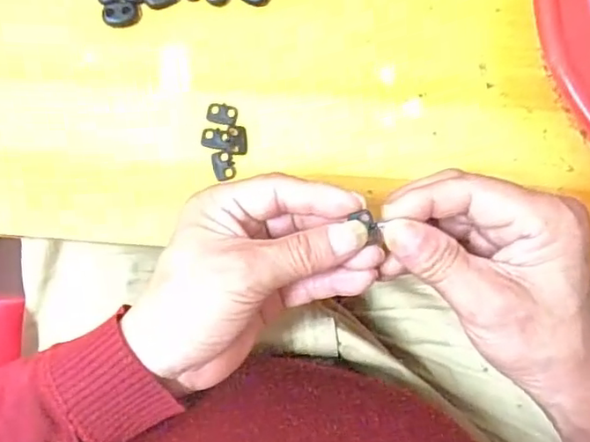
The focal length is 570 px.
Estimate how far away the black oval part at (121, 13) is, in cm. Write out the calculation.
Endpoints: (102, 14), (140, 14)
Real size: about 2.4 cm
Apparent size = 140 - 102 = 38 px
Distance = focal length * real size / apparent size = 570 * 2.4 / 38 = 36.0 cm
